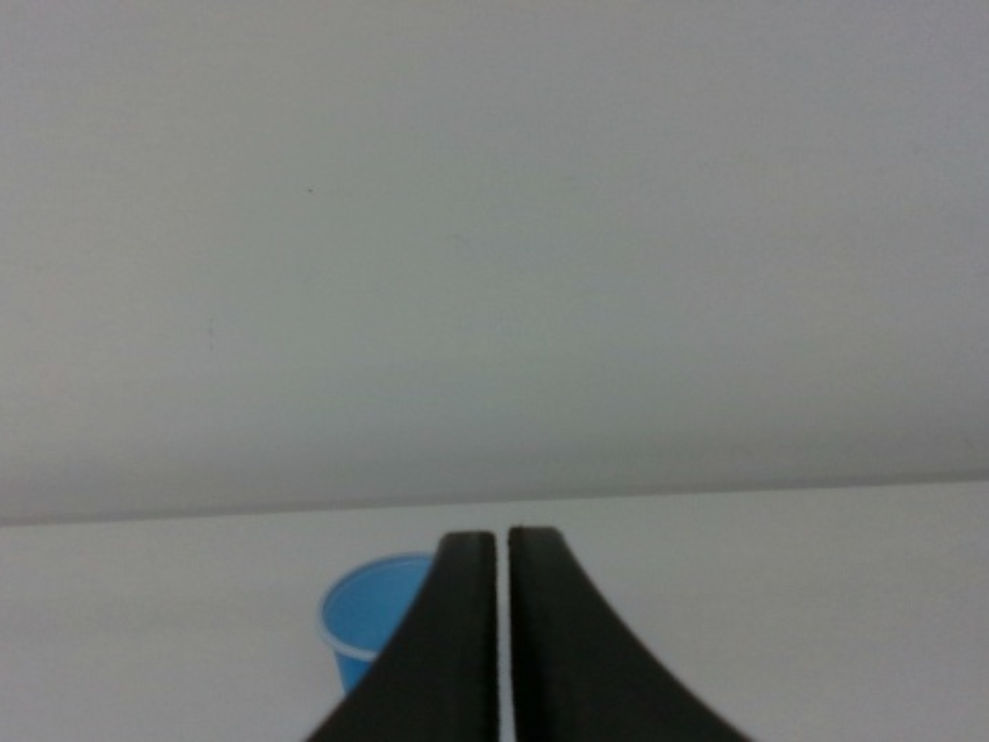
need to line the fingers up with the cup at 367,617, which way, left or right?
Left.
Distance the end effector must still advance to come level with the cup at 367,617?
Approximately 23.6 centimeters.
